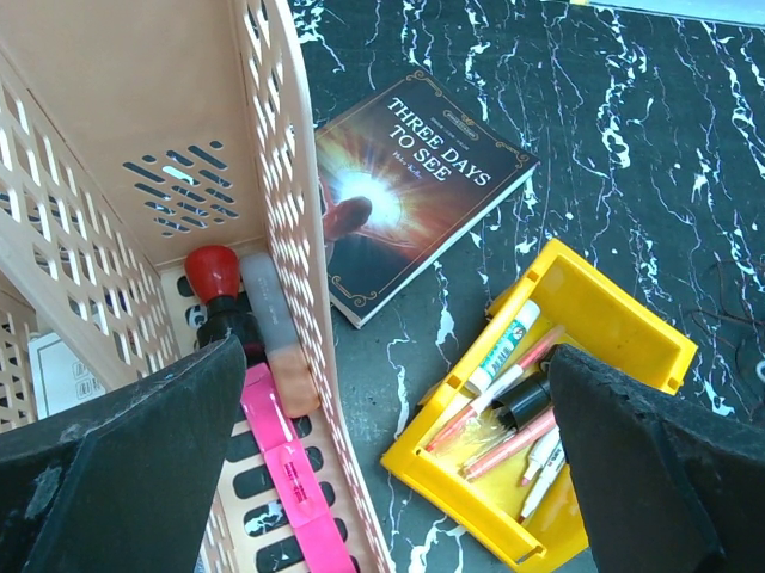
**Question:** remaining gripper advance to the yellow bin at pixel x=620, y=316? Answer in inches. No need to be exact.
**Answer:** around 5 in

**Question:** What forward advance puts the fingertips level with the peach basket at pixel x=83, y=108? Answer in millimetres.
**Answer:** around 107 mm

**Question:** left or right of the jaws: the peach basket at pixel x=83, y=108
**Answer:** left

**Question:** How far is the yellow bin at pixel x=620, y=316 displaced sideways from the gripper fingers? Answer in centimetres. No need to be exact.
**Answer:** 15 cm right

